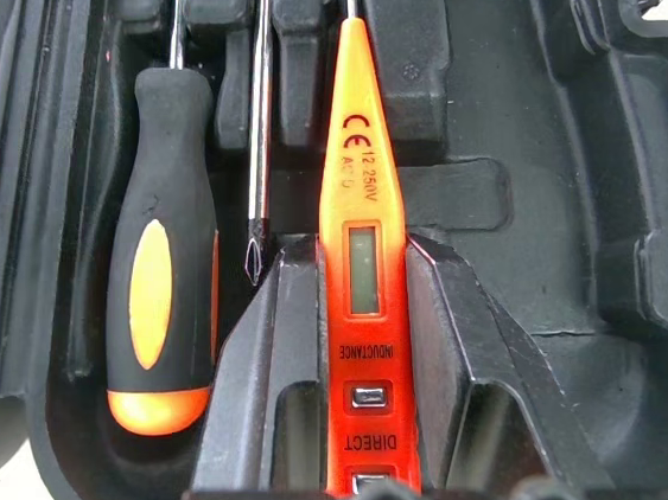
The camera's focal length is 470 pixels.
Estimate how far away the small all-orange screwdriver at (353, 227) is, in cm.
9.4
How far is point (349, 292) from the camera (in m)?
0.087
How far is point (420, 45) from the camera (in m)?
0.110
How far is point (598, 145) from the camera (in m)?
0.112
